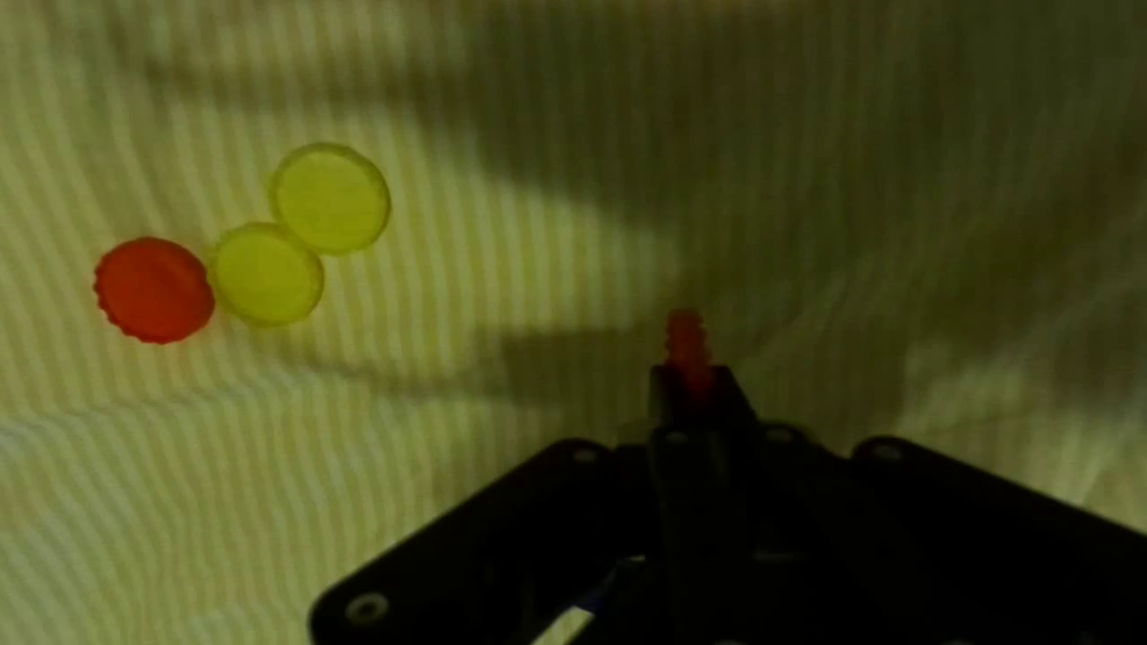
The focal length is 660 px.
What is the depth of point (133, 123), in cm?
18.3
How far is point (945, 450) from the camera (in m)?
0.21
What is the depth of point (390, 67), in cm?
18.0
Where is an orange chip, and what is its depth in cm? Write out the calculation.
Location: (686, 335)
Edges: (666, 356), (710, 352)
Size in the image = √((710 - 666)² + (356 - 352)²) = 44 px
Real size ≈ 1.1 cm
Distance = focal length × real size / size in the image = 660 × 1.1 / 44 = 16.5 cm
